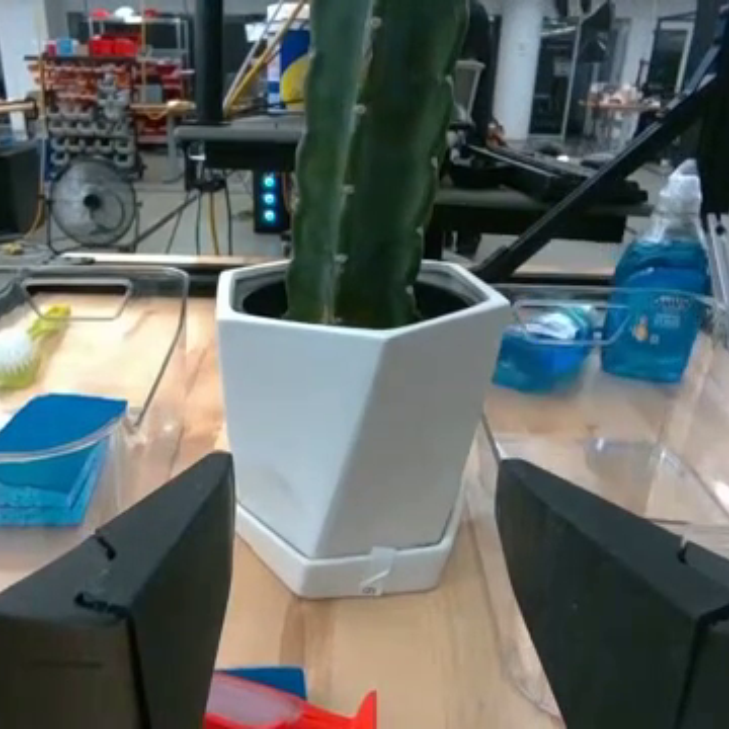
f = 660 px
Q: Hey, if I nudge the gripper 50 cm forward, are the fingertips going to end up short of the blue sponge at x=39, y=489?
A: No
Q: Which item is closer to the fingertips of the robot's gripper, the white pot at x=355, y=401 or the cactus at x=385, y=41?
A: white pot
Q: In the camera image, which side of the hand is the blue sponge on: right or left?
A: left
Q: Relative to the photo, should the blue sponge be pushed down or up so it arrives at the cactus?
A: up
